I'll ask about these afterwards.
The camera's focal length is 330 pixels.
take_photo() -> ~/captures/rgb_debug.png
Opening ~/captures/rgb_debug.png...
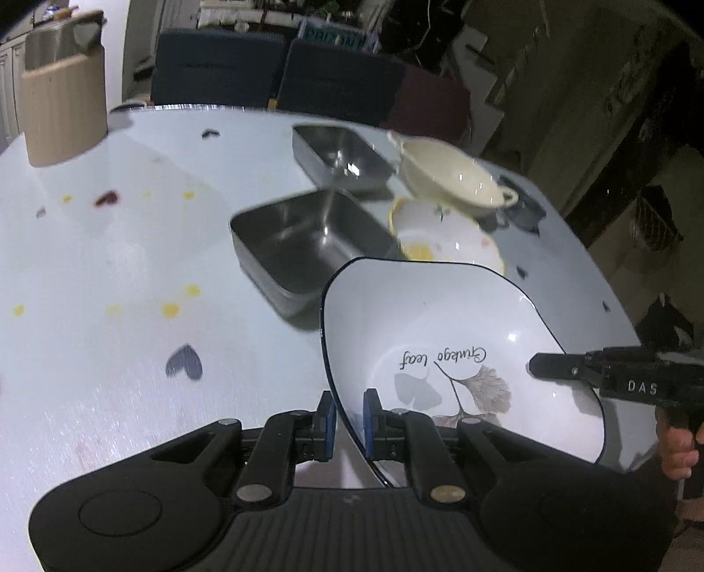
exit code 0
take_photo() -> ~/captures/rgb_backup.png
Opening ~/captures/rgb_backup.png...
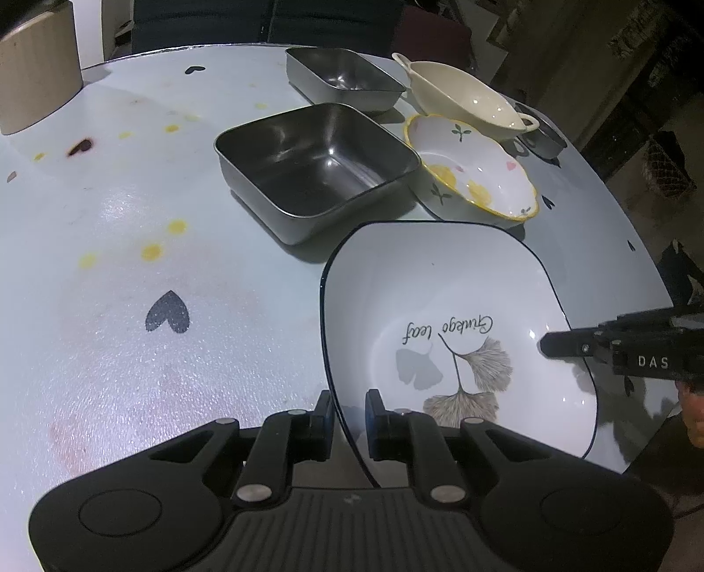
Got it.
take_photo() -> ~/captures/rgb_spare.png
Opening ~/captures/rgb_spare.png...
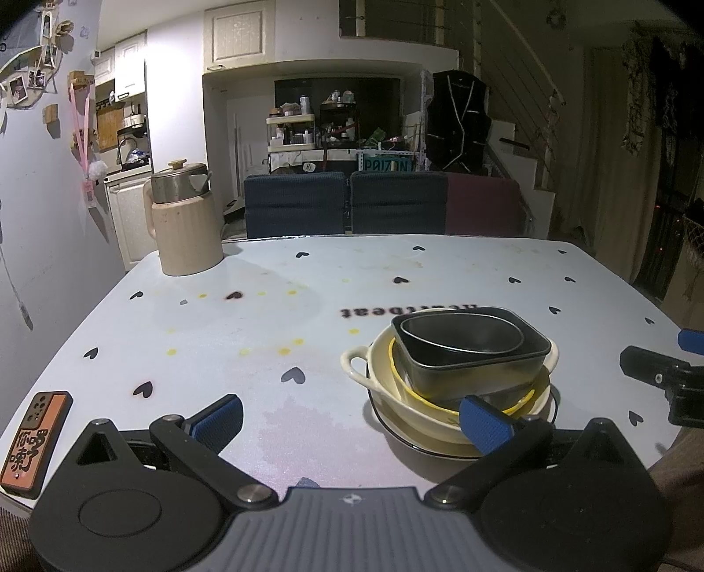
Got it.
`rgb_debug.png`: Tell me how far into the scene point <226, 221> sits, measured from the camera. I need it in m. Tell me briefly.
0.306 m.
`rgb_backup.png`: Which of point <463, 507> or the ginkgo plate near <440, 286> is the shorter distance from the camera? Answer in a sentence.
Point <463, 507> is closer to the camera.
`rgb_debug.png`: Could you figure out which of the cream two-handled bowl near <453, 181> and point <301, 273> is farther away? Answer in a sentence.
The more distant is the cream two-handled bowl near <453, 181>.
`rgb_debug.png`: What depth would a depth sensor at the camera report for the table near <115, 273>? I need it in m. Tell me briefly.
Approximately 0.233 m.
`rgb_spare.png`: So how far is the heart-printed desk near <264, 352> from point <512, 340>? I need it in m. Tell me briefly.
Looks like 0.285 m.
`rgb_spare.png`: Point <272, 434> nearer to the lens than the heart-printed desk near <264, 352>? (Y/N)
Y
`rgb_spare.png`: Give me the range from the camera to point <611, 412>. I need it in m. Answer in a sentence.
I'd say 0.295 m.
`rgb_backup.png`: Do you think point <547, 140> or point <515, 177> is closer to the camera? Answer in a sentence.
Point <515, 177> is in front.
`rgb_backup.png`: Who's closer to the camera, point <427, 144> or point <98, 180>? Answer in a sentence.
The closer one is point <98, 180>.
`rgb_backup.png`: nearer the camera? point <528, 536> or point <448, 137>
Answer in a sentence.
Point <528, 536> is nearer.
